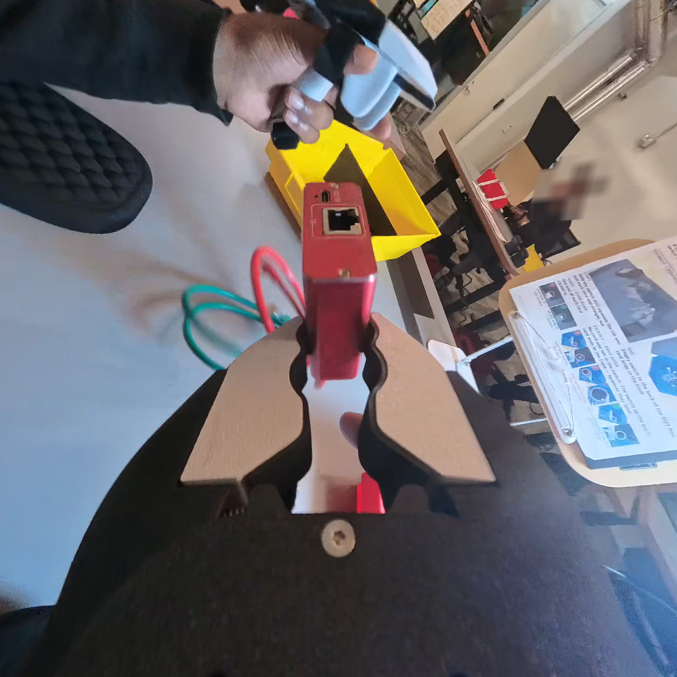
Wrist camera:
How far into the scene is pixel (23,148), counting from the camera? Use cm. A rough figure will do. Depth: 22 centimetres.
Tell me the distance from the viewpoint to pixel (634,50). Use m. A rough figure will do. Roughly 3.49 metres.
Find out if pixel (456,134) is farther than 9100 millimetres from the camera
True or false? false
